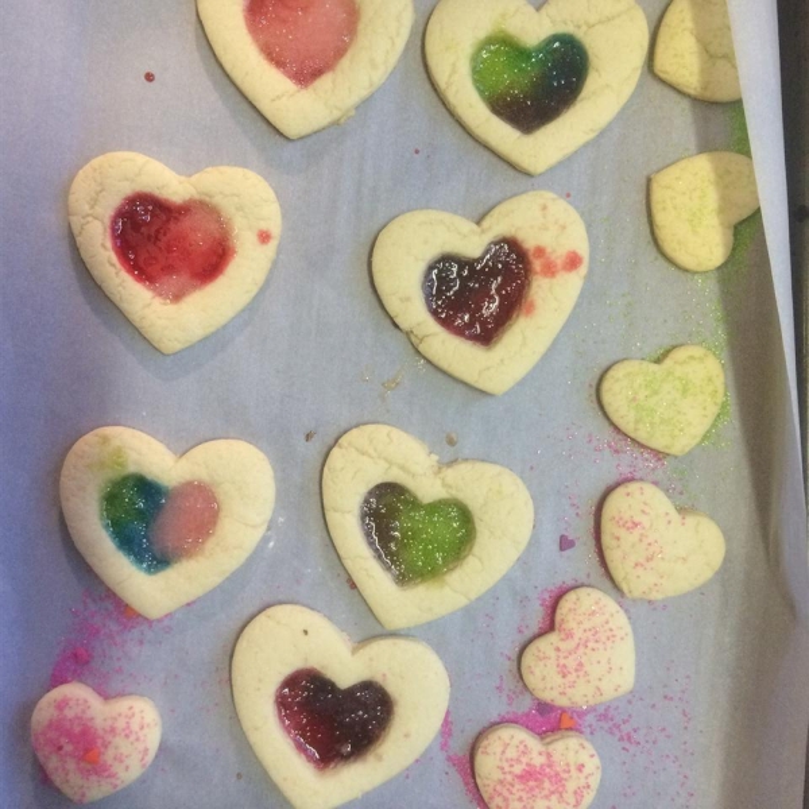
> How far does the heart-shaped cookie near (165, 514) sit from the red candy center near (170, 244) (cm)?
9.5 centimeters
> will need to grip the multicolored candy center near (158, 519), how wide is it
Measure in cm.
4.1 centimeters
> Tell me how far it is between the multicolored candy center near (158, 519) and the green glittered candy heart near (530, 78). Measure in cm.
20.6 centimeters
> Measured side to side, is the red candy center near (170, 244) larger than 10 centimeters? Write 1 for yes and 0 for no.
0
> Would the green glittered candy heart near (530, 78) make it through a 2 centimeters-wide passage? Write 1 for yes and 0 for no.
0
